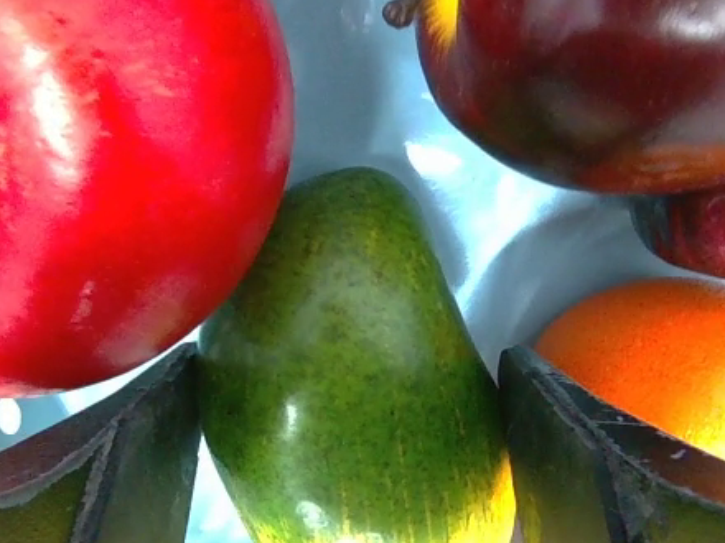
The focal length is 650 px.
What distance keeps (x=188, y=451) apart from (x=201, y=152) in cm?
7.0

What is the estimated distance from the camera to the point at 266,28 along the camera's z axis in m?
0.087

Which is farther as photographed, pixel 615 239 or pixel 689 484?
pixel 615 239

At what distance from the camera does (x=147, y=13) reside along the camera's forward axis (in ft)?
0.240

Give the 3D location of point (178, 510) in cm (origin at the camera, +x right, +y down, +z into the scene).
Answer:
(-3.4, 4.4, 11.8)

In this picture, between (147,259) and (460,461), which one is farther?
(460,461)

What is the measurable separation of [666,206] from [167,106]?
9.4 cm

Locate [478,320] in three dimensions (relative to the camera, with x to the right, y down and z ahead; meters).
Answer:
(0.031, 0.013, 0.174)

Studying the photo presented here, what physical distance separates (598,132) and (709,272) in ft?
0.166

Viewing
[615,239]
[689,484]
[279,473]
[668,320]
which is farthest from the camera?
[615,239]

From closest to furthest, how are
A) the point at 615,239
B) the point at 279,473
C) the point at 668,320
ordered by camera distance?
the point at 279,473 → the point at 668,320 → the point at 615,239

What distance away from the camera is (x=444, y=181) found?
0.508 ft

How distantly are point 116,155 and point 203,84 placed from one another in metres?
0.013

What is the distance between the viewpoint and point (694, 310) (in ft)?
0.441

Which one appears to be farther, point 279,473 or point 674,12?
point 279,473

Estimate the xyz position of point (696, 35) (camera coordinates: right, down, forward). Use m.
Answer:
(0.038, -0.027, 0.073)

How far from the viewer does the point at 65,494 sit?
73 millimetres

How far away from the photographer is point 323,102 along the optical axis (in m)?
0.143

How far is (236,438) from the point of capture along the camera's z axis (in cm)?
11.8

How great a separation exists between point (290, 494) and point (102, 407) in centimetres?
3.6

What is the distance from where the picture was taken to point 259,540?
12.5cm

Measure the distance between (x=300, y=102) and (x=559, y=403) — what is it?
83mm

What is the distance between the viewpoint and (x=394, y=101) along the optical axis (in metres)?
0.145
